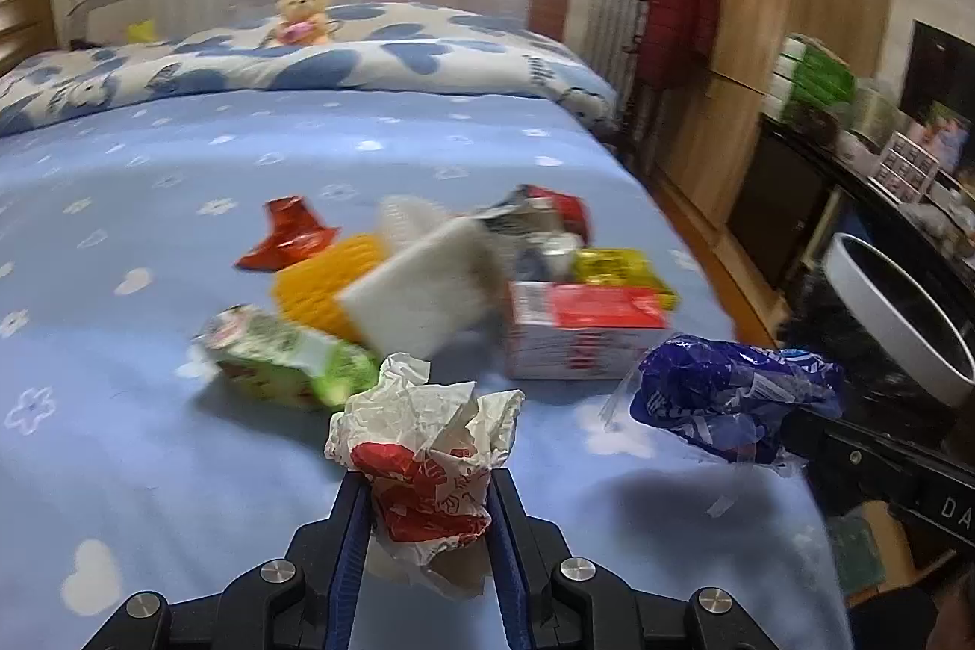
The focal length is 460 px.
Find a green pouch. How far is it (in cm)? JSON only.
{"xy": [286, 355], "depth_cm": 23.8}
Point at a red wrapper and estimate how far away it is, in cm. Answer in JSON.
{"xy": [290, 236], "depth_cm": 36.3}
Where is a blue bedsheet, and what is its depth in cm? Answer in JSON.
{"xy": [122, 453], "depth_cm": 22.7}
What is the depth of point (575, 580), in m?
0.07
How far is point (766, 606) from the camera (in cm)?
17.3
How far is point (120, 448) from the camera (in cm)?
22.9
